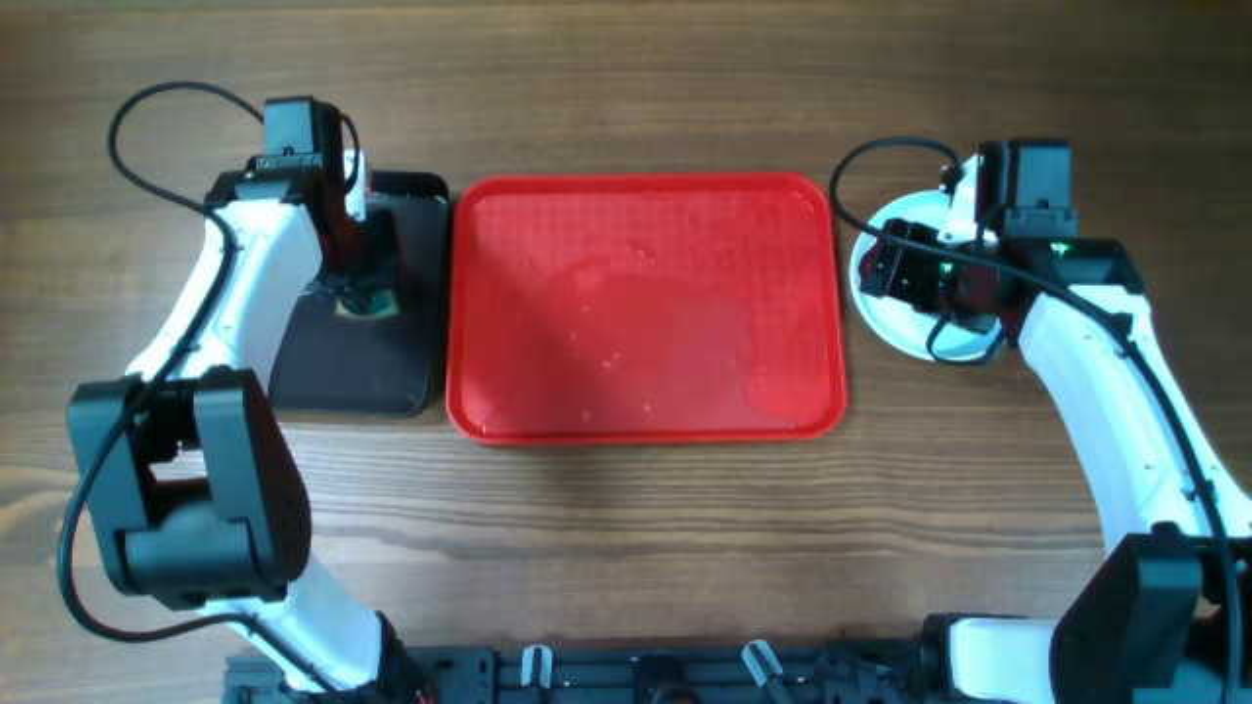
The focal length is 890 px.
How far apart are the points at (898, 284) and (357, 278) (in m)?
0.466
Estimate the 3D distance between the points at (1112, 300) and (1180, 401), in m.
0.079
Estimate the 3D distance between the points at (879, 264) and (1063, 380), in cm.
24.4
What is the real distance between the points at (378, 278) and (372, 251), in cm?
2.5
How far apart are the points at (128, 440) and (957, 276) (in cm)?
57.3
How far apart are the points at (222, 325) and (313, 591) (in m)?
0.189
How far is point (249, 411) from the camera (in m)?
0.449
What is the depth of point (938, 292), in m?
0.717
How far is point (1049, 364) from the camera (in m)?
0.544
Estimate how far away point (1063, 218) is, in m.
0.616
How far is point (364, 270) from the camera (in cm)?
79.0
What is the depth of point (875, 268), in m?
0.754
